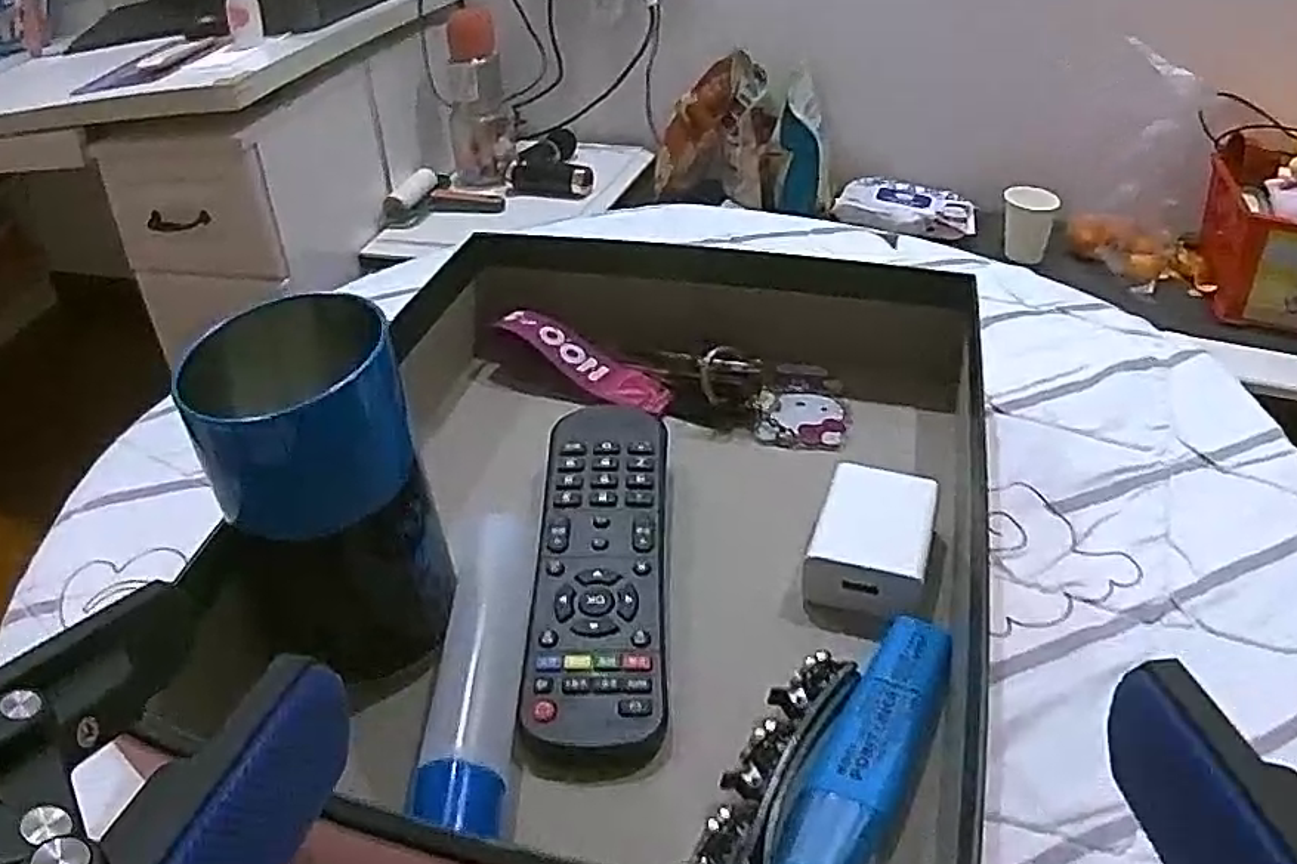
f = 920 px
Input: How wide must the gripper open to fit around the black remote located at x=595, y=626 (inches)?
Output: 1.7 inches.
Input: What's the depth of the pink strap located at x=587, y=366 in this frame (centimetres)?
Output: 40.7 centimetres.
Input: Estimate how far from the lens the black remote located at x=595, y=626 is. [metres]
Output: 0.281 metres.
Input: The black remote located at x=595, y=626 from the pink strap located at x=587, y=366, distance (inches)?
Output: 6.1 inches.
